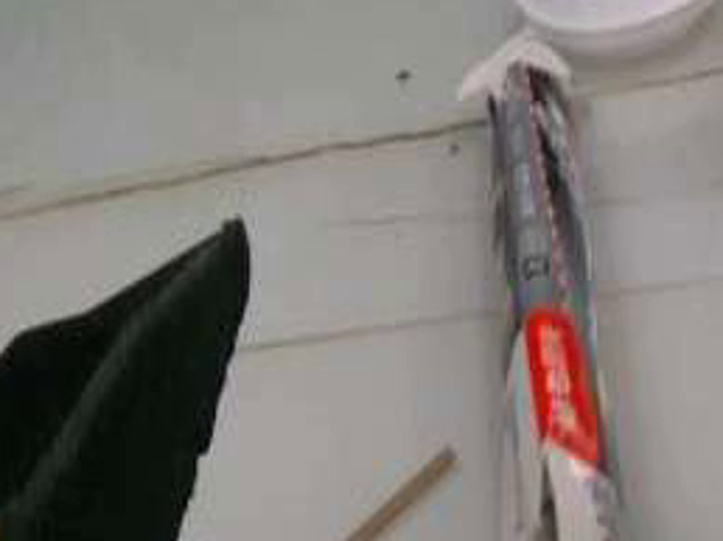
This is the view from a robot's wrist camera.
Looking at this photo, is the spot at (514, 379) farther from the camera than the spot at (54, 40)?
No
Looking at this photo, is the spot at (217, 262) farther from the camera than the spot at (393, 203)?
No
Looking at this photo, is the spot at (12, 284) farther from the camera than the spot at (645, 385)?
Yes
how about the spot at (360, 194), is it farther than 30 inches from the camera
No
